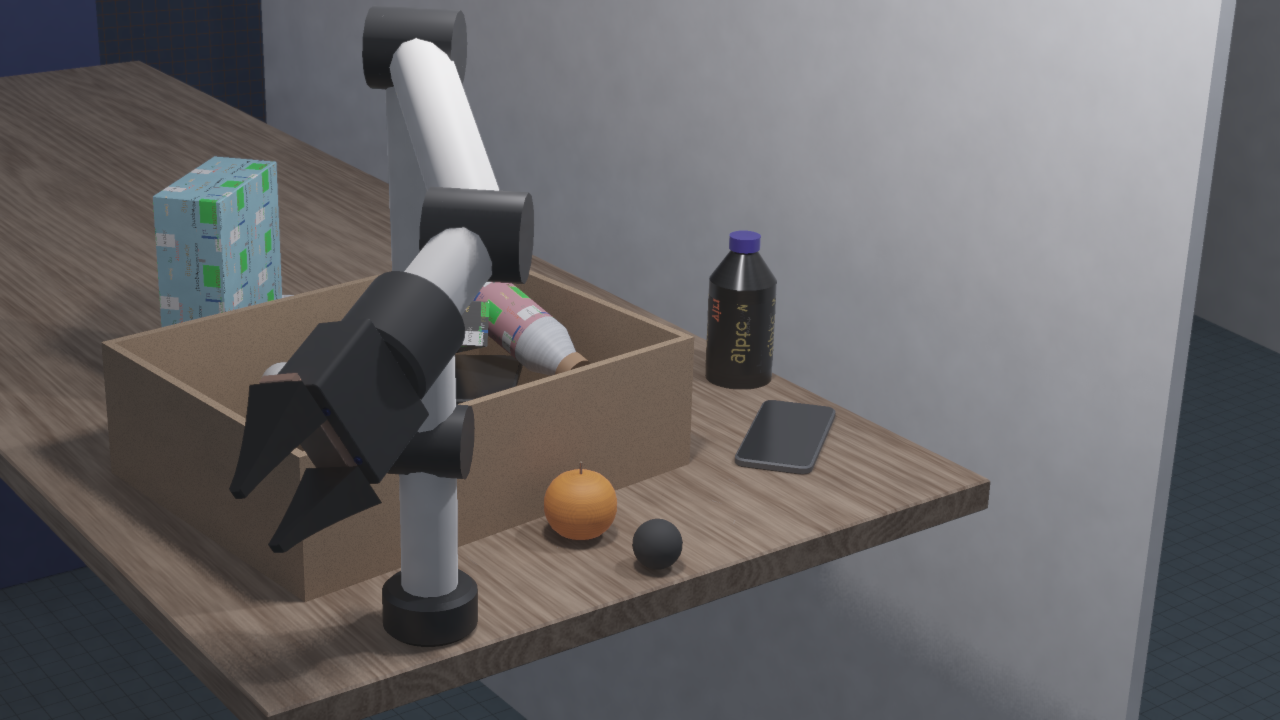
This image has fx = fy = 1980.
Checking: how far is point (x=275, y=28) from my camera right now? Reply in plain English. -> It's roughly 10.5 ft from the lens.
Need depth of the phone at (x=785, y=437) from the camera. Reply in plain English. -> It's about 5.9 ft away.
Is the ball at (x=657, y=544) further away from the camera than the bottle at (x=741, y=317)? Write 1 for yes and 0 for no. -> 0
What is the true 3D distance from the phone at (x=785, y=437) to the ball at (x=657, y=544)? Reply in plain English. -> 0.9 ft
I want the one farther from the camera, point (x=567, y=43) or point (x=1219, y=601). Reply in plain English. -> Farther: point (x=1219, y=601)
